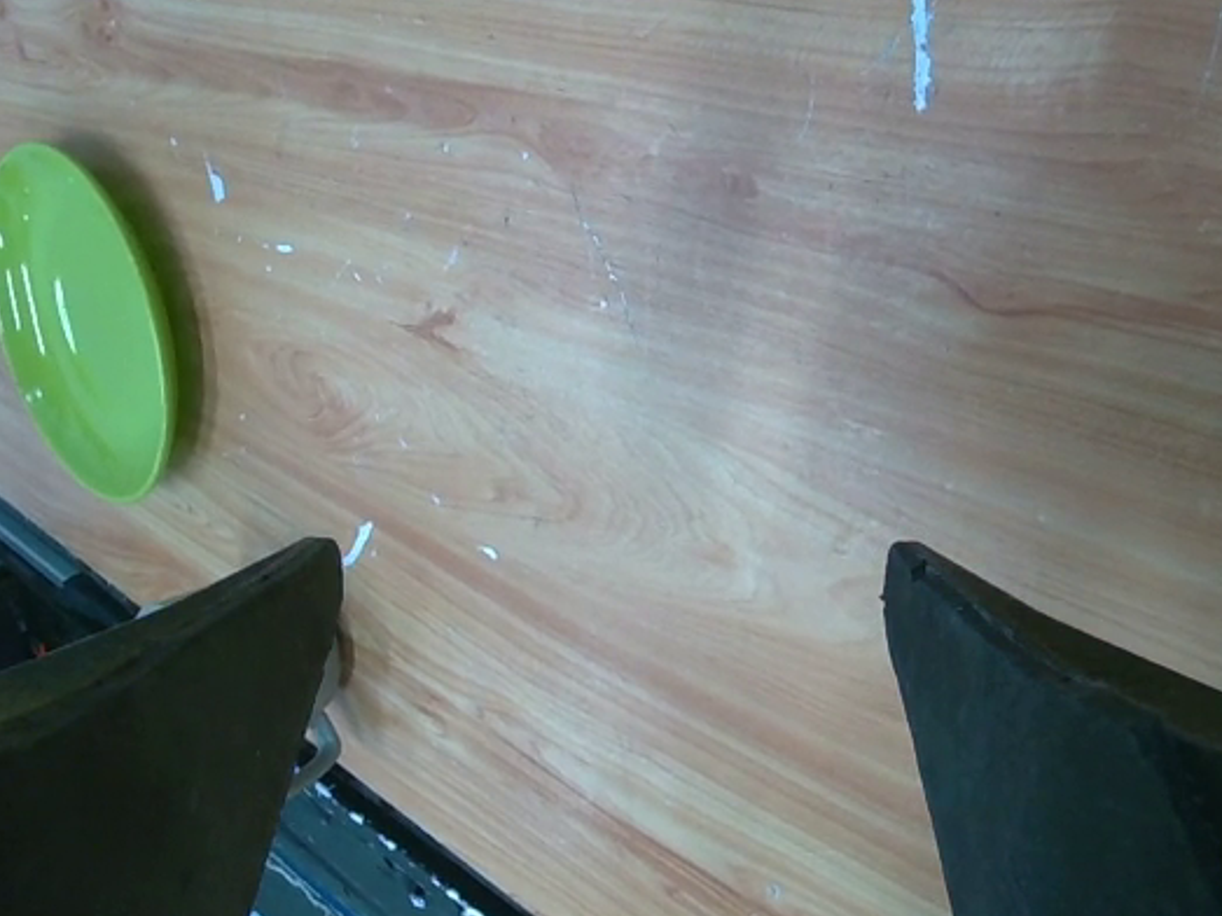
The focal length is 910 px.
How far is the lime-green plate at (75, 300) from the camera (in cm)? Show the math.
Physical size: about 14.9 cm
Opposite edges: (30, 143), (132, 500)
Size in the image = sqrt((132 - 30)^2 + (500 - 143)^2) = 371 px
Distance from the camera = focal length * physical size / size in the image = 910 * 14.9 / 371 = 36.5 cm
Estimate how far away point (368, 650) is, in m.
0.341
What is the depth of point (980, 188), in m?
0.171
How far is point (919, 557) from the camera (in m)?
0.136
